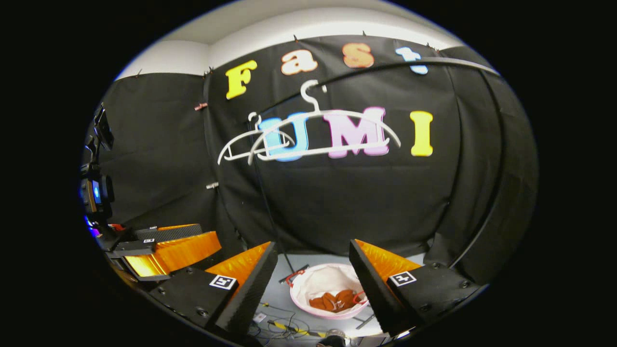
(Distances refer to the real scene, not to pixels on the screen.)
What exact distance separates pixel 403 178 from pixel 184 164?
140.0cm

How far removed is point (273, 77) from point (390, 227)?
139.8 cm

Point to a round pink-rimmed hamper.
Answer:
[309,289]

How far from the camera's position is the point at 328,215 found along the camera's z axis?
3.248 feet

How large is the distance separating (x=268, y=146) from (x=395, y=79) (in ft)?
3.021

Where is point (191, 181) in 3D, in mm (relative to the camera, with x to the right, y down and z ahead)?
(-810, 30, 828)

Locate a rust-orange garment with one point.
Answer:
(334, 301)

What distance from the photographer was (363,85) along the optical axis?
68.2 cm

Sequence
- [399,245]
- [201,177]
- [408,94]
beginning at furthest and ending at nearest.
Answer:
1. [399,245]
2. [201,177]
3. [408,94]

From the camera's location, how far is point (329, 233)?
104.7 cm

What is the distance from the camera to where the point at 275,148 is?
906 mm

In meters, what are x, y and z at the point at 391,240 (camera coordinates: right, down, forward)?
(0.647, 0.562, 1.000)

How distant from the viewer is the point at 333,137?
0.815m

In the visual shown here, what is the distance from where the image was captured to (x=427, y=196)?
31.68 inches

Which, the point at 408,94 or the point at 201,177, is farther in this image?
the point at 201,177

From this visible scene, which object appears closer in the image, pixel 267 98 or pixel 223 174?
pixel 267 98

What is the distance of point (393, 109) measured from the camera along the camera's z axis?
687mm

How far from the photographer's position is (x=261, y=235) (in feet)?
3.906

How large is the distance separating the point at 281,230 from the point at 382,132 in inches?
41.15
